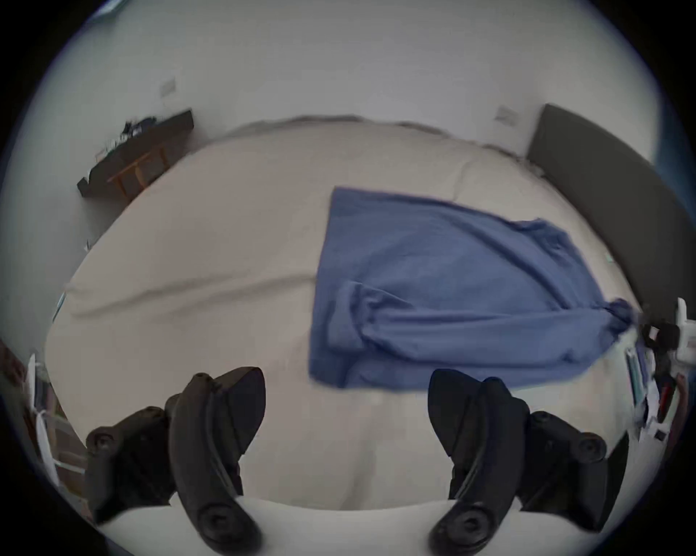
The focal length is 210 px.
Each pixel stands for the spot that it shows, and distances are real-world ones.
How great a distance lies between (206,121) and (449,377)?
1.673 meters

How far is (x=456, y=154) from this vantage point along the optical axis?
61.6cm

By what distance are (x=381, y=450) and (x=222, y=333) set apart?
19.9cm

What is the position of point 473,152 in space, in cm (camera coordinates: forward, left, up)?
(68.2, -54.9, 55.1)

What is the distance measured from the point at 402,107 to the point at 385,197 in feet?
3.221

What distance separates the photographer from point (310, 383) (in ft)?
0.566

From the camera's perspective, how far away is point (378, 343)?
0.196m

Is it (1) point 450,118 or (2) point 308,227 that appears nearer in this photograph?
(2) point 308,227

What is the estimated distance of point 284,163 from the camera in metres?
0.485

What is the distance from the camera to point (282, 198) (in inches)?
14.33

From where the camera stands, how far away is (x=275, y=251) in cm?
27.4

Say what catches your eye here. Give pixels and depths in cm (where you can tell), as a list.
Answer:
- shirt (433, 300): 22.9 cm
- dark shelf (139, 149)

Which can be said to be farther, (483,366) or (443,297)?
(443,297)

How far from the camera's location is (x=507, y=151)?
90.4 cm

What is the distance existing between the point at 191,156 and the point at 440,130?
134.7 cm

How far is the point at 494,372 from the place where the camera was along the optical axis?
0.566 feet

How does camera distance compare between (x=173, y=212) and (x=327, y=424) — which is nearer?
(x=327, y=424)

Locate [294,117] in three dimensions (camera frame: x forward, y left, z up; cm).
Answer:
(94.1, 31.5, 94.4)
